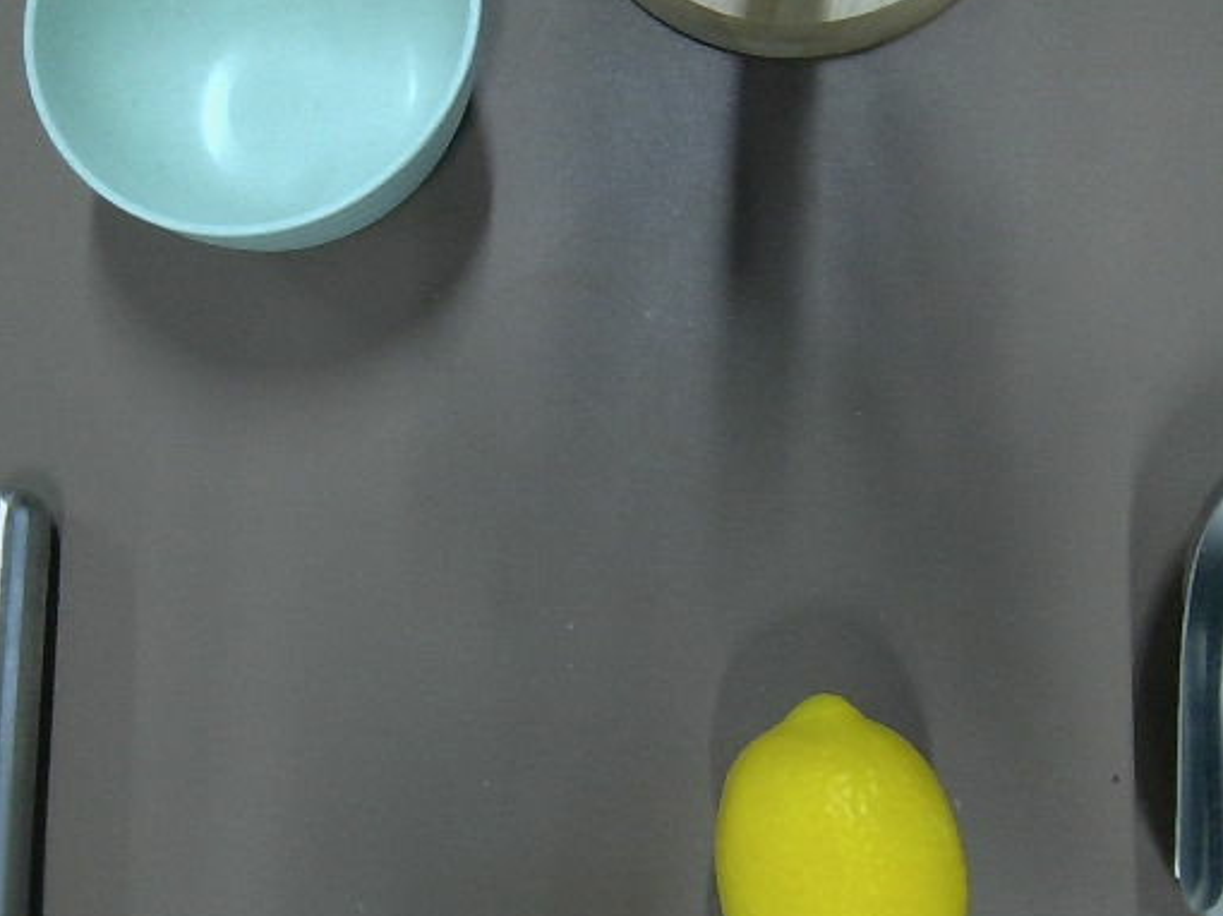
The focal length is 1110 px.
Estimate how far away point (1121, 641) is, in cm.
33.0
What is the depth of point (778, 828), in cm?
27.7
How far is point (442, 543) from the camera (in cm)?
35.1
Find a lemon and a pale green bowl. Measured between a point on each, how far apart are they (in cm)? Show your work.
Lemon: pixel (842, 871), depth ~ 26.9 cm
Pale green bowl: pixel (250, 111), depth ~ 36.9 cm
Difference in the image plane ~ 28.3 cm
Depth difference = 36.9 - 26.9 = 10.0 cm
Distance = sqrt(difference in the image plane**2 + depth difference**2) = sqrt(28.3**2 + 10.0**2) = 30.0 cm
